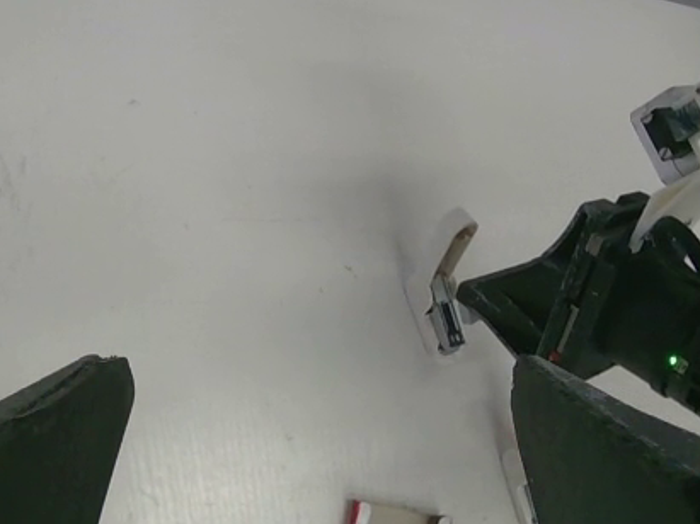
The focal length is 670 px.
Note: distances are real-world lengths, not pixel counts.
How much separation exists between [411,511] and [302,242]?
0.189 m

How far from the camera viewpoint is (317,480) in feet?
1.325

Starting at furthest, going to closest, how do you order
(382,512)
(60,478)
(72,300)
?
1. (382,512)
2. (72,300)
3. (60,478)

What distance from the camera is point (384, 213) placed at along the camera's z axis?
485 mm

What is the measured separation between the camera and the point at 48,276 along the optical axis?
14.16 inches

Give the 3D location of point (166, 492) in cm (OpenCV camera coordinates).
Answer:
(-10.2, 12.7, 35.9)

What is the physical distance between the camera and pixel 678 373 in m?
0.312

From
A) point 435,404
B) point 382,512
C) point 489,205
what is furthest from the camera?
point 489,205

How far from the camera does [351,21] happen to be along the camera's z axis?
0.521 metres

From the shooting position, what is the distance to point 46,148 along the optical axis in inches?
14.91

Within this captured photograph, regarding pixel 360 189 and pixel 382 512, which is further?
pixel 360 189

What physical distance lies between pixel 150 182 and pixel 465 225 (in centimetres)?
19.6

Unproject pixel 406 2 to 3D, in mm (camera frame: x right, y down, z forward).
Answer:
(45, -212, 555)

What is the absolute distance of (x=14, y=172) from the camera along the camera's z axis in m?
0.366

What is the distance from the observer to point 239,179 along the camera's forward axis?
0.435m

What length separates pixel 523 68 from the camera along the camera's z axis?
1.984 feet

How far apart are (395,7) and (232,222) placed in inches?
9.65

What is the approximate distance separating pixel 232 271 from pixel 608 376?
32.8 centimetres

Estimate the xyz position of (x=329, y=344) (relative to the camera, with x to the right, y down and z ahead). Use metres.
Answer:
(-0.014, 0.054, 0.434)

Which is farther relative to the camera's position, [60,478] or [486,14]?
[486,14]

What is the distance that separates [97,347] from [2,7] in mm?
212

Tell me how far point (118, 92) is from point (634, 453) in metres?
0.390

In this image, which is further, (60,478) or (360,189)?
(360,189)
